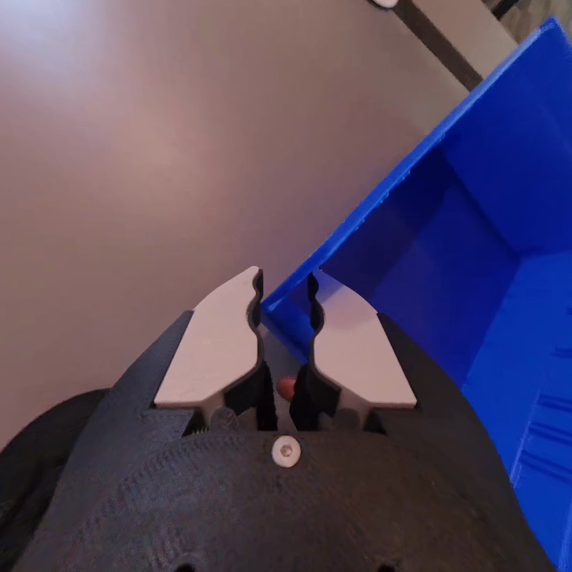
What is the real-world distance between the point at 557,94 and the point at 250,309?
0.29 m

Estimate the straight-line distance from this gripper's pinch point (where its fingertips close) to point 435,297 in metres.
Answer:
0.17

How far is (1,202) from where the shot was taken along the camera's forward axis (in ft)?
0.42

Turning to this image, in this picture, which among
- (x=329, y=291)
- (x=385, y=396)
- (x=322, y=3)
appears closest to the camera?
(x=385, y=396)

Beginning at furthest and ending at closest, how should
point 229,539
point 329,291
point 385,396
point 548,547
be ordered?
point 548,547, point 329,291, point 385,396, point 229,539

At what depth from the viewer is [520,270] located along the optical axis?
0.27m

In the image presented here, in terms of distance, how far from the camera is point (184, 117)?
17.2cm

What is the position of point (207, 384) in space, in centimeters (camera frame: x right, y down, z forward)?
(-2.2, 2.8, 6.7)

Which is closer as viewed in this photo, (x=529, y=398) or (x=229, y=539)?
(x=229, y=539)

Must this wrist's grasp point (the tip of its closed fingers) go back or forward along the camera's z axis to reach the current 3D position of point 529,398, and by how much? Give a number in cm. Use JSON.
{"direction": "forward", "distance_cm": 3.3}

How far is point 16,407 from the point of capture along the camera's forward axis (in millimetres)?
118

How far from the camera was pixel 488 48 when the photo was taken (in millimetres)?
345

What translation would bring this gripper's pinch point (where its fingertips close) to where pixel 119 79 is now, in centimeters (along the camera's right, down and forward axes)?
(-10.9, -13.0, 1.6)

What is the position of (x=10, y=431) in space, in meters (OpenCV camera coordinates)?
(-0.134, 0.070, 0.116)

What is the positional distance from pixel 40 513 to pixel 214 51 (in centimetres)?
29.8

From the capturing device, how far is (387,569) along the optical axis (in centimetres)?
3.7

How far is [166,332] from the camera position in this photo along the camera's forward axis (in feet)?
0.28

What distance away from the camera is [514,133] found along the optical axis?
211mm

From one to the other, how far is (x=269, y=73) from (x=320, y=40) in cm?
7.8

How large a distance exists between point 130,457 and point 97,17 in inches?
10.29

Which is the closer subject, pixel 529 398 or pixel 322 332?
pixel 322 332

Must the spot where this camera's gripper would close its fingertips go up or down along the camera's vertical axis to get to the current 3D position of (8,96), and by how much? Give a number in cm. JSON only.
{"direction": "up", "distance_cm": 10.0}

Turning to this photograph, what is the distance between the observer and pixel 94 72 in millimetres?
155

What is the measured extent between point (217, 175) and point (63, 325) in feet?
0.43

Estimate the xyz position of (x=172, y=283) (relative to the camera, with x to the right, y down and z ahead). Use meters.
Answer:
(-0.072, -0.002, 0.152)

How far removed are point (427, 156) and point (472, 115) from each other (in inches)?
1.73

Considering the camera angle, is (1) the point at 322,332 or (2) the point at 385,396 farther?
(1) the point at 322,332
